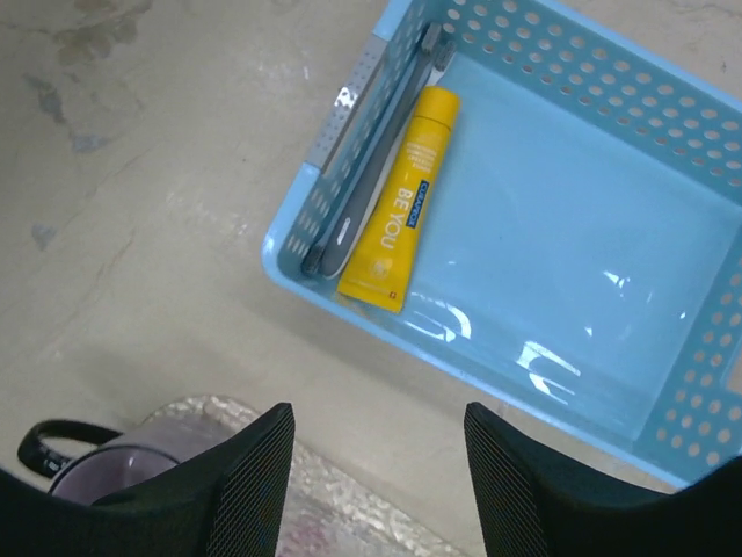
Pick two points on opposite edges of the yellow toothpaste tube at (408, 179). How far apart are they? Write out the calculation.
True span ≈ 14.8 cm
Edge pixels: (368, 302), (439, 87)
Apparent span = √((439 - 368)² + (302 - 87)²) = 226 px
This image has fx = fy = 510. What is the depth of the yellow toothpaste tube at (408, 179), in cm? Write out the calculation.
Depth = focal length × true span / apparent span = 510 × 14.8 / 226 = 33.4 cm
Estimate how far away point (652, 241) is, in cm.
36.0
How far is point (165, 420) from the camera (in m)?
0.335
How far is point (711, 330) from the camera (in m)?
0.342
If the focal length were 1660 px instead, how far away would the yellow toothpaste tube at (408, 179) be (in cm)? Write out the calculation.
Depth = focal length × true span / apparent span = 1660 × 14.8 / 226 = 108.7 cm
